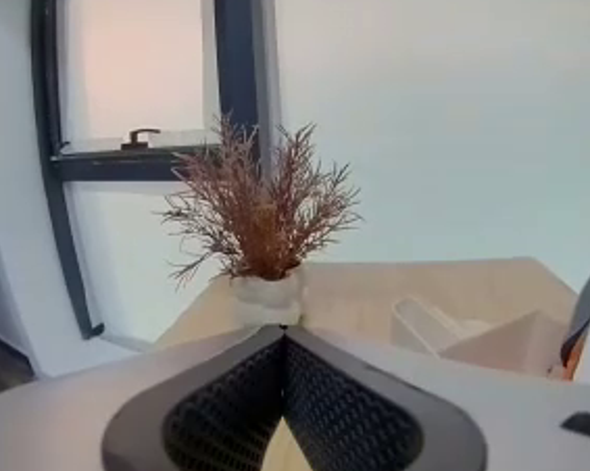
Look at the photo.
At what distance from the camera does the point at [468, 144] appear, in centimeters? 72.8
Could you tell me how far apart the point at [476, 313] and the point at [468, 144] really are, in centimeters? 48.8
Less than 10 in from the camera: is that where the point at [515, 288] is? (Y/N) N
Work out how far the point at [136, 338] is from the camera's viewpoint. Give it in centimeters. 136.6
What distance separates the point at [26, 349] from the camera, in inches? 44.6
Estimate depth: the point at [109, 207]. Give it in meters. 1.102
